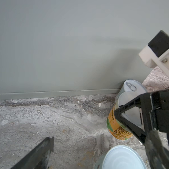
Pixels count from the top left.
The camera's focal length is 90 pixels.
<question>what sideways move puts the gripper in line with the orange-labelled can @ x=116, y=131 in millimetres?</question>
<answer>Right: 44 mm</answer>
<question>Does the TCP fall short of the orange-labelled can @ x=116, y=131 after 50 mm along its heading? Reply YES or NO.</question>
<answer>YES</answer>
